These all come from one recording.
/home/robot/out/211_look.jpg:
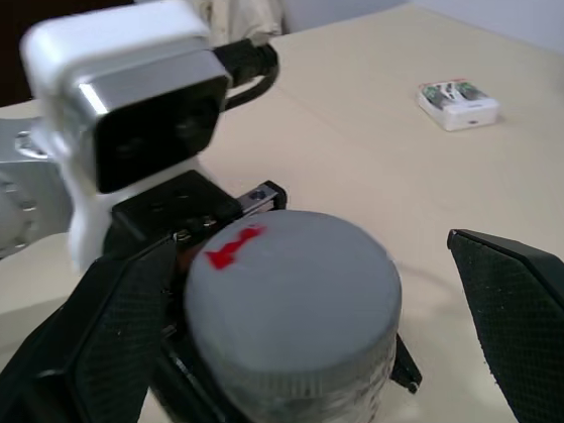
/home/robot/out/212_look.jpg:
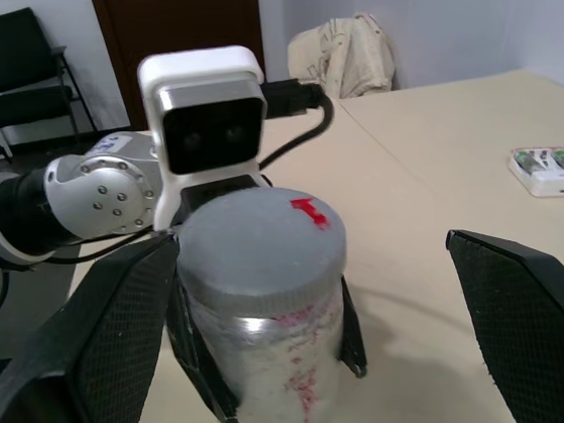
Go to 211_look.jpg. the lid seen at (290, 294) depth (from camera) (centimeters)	8.3
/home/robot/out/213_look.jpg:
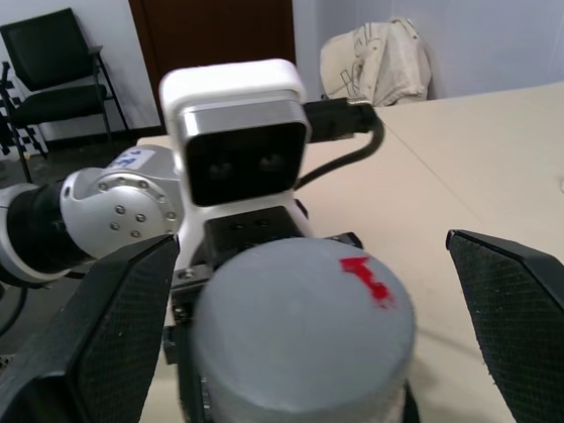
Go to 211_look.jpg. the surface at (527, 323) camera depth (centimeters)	7.1
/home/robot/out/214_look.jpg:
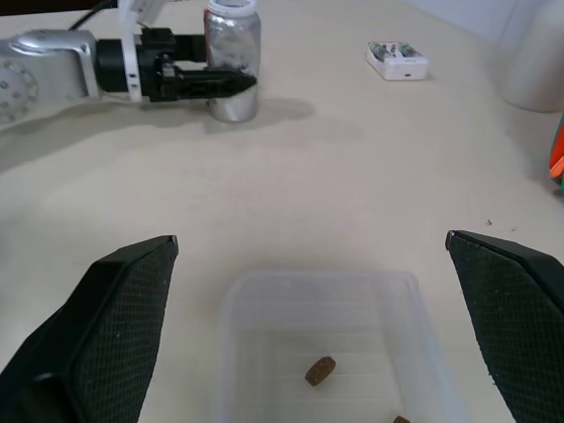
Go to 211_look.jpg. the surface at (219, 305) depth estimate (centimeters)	8.4
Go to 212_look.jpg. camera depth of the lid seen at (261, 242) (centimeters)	10.8
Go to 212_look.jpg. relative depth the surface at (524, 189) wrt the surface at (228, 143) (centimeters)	27.8
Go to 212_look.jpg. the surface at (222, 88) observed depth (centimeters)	14.5
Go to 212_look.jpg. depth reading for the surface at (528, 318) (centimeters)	7.1
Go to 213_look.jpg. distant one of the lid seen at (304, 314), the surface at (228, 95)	surface at (228, 95)
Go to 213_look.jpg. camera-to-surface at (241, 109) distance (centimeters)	12.0
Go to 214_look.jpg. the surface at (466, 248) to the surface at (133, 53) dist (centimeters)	34.4
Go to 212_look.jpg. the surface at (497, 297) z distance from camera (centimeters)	8.1
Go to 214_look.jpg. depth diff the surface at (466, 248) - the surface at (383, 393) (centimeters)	-12.3
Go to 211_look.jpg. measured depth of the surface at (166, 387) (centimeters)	10.8
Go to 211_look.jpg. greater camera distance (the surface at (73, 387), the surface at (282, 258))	surface at (282, 258)
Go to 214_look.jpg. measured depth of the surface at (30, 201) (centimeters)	30.7
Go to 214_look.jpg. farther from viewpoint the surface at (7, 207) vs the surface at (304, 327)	surface at (7, 207)
